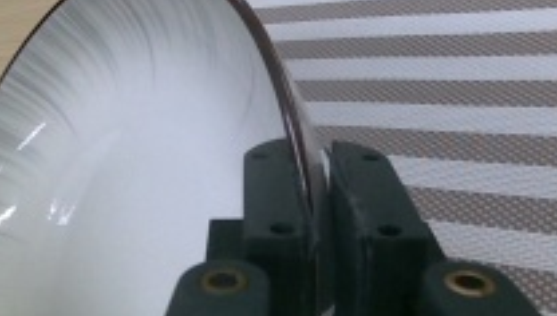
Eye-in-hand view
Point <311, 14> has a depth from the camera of 26.0 cm.
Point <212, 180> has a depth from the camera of 16.4 cm.
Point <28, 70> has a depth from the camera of 19.2 cm.
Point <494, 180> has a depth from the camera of 18.2 cm.
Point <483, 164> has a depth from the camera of 18.7 cm.
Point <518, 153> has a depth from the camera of 18.4 cm.
